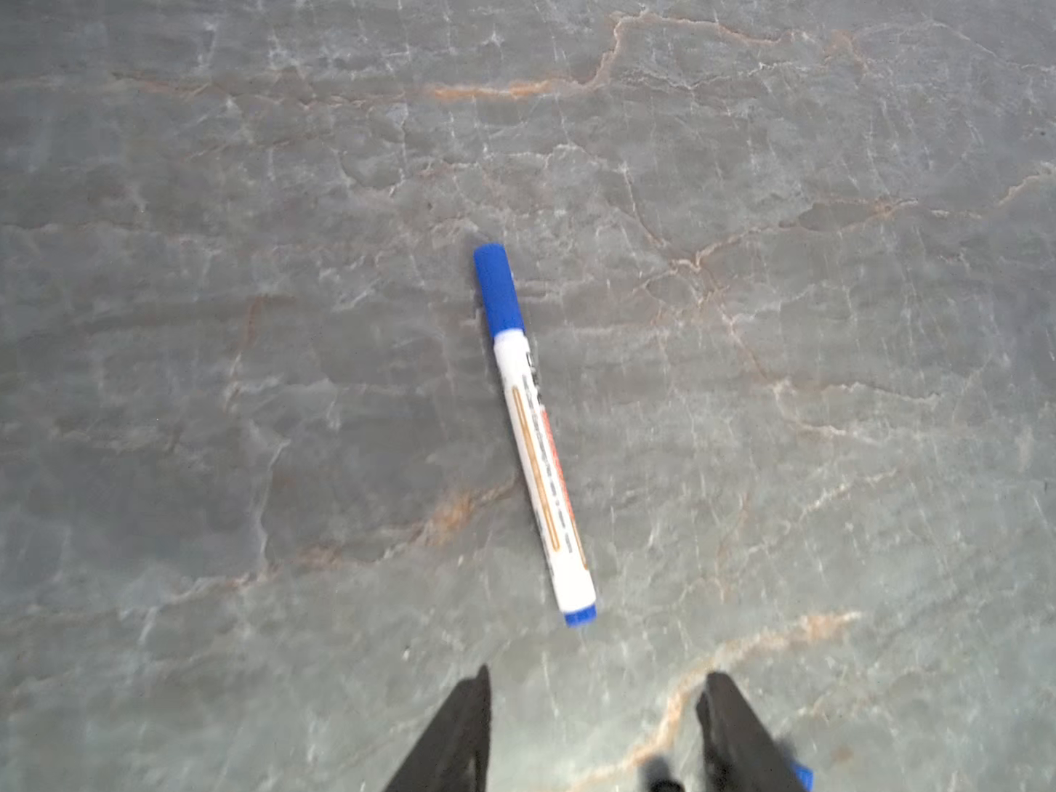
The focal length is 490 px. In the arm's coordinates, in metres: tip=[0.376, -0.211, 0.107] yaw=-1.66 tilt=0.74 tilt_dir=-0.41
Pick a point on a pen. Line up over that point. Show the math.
Pen: at (572, 583)
Going straight down, the gripper lands at: (510, 635)
Offset right in the picture: about 0.021 m
Offset up in the picture: about 0.018 m
Picture right, in the arm's axes = (cos(yaw), sin(yaw)) = (cos(-1.66), sin(-1.66)) = (-0.089, -0.996)
Picture up, in the arm's axes = (-sin(yaw), cos(yaw)) = (0.996, -0.089)
Move = offset right * picture right + offset up * picture up = 0.021 * (-0.089, -0.996) + 0.018 * (0.996, -0.089) = (0.016, -0.023) m
New position = tip + move = (0.376, -0.211) + (0.016, -0.023) = (0.392, -0.234) m
Distance to move = sqrt(0.016^2 + (-0.023)^2) = 0.028 m
Lined up already (within 0.02 m)? 0.028 >= 0.02, so no
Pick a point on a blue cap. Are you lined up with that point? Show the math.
Blue cap: at (490, 256)
Going straight down, the gripper lands at: (510, 635)
Offset right in the picture: about -0.013 m
Offset up in the picture: about 0.135 m
Picture right, in the arm's axes = (cos(yaw), sin(yaw)) = (cos(-1.66), sin(-1.66)) = (-0.089, -0.996)
Picture up, in the arm's axes = (-sin(yaw), cos(yaw)) = (0.996, -0.089)
Move = offset right * picture right + offset up * picture up = -0.013 * (-0.089, -0.996) + 0.135 * (0.996, -0.089) = (0.136, 0.001) m
New position = tip + move = (0.376, -0.211) + (0.136, 0.001) = (0.512, -0.210) m
Distance to move = sqrt(0.136^2 + 0.001^2) = 0.136 m
Lined up (within 0.02 m)? 0.136 >= 0.02, so no
